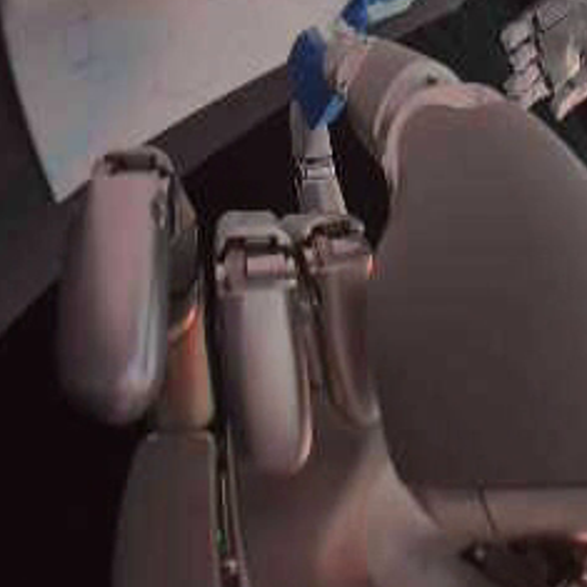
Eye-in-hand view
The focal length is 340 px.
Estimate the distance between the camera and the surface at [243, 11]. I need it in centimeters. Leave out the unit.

14.9

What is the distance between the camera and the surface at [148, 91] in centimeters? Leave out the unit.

15.0

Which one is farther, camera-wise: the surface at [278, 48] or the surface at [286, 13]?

surface at [278, 48]

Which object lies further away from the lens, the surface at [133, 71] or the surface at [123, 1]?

surface at [133, 71]

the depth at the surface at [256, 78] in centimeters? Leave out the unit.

23.6

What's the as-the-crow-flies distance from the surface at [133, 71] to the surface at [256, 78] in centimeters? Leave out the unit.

12.7

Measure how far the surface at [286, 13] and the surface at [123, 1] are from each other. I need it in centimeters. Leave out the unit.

11.5

